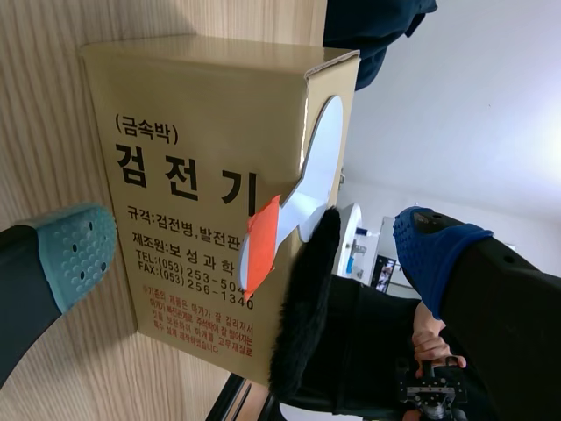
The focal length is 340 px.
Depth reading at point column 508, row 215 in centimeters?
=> 223.5 cm
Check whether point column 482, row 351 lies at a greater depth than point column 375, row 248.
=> No
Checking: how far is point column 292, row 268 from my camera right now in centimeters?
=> 16.0 cm
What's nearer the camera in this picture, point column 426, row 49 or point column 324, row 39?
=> Point column 324, row 39
